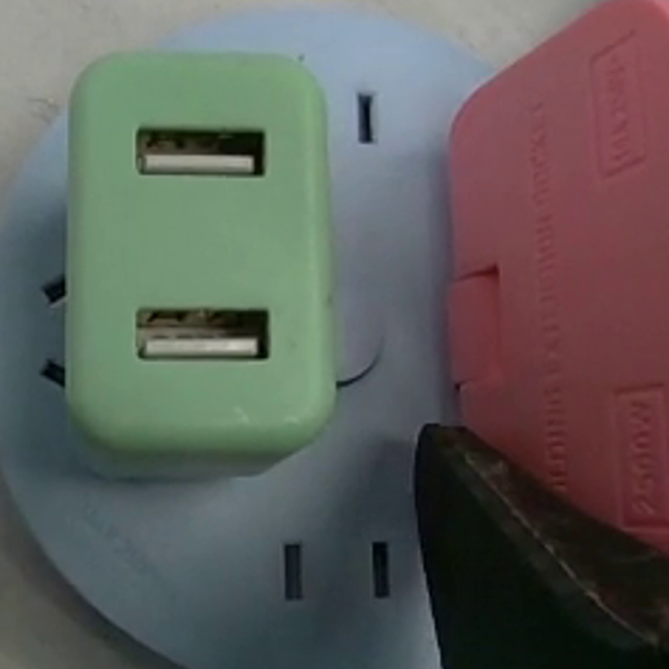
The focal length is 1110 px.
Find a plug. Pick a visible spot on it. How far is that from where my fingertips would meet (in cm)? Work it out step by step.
Where the fingertips would meet: pixel (164, 448), depth ≈ 14.9 cm
Plug: pixel (204, 342), depth ≈ 10.6 cm
Ahead = object depth − fingertip depth = 10.6 − 14.9 = -4.3 cm
Right of the fingertips ≈ 0.5 cm
Down from the fingertips ≈ -1.5 cm
Total distance = √(ahead² + right² + down²) = √((-4.3)² + 0.5² + (-1.5)²) = 4.6 cm
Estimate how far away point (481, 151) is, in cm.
15.1
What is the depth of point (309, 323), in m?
0.11
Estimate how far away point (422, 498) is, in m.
0.15
